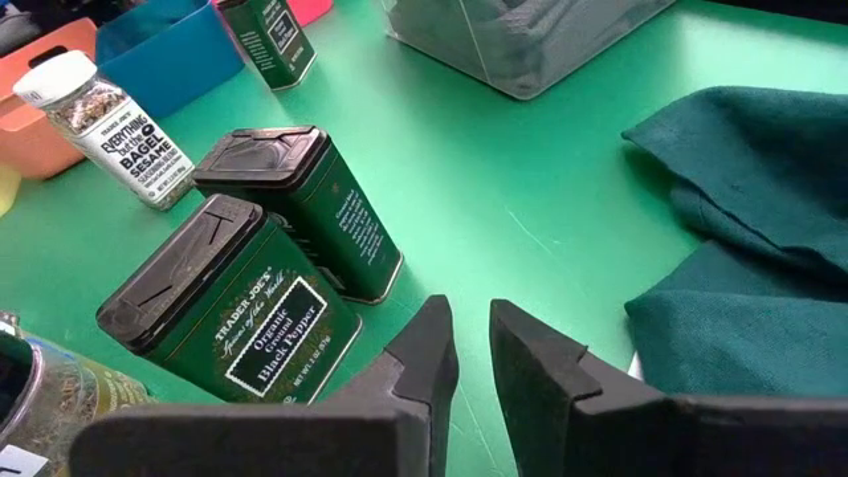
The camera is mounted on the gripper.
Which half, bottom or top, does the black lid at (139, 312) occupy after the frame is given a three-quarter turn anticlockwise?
top
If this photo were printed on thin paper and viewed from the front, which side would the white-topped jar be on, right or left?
left
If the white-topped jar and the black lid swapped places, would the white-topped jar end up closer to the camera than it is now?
yes
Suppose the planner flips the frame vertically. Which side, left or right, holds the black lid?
left
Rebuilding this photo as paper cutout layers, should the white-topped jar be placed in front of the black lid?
no
